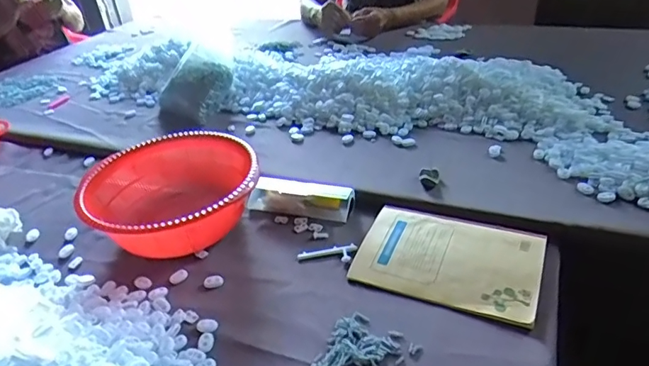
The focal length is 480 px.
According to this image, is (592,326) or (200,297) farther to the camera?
(592,326)

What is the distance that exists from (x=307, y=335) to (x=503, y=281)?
0.743 feet

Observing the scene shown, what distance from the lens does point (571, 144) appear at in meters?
0.765

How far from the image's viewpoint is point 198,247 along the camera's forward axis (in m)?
0.623

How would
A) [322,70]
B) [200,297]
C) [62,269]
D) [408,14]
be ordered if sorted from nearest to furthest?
[200,297] < [62,269] < [322,70] < [408,14]

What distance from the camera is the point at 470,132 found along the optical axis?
0.856 m

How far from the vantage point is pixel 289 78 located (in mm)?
1048

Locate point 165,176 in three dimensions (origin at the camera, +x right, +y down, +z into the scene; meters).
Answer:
(-0.267, -0.011, 0.811)

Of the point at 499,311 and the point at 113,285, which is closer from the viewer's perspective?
the point at 499,311

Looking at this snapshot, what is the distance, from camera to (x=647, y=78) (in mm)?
981

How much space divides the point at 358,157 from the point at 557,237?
1.098 ft

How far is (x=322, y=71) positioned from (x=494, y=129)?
379 mm

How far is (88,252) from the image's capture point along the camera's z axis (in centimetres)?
67.8

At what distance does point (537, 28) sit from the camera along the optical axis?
1364mm

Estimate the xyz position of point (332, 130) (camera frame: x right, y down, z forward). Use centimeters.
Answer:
(1.6, -9.9, 92.2)

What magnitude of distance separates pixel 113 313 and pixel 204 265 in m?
0.122

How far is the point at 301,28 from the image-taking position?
1530 mm

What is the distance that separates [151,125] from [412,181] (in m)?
0.565

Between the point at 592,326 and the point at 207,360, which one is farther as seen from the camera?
the point at 592,326

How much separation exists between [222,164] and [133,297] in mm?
248

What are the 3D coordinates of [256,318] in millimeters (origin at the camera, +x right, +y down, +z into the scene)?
(-77, 152, 543)

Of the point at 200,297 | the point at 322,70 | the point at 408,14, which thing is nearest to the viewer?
the point at 200,297

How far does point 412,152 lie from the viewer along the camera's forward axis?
0.809m
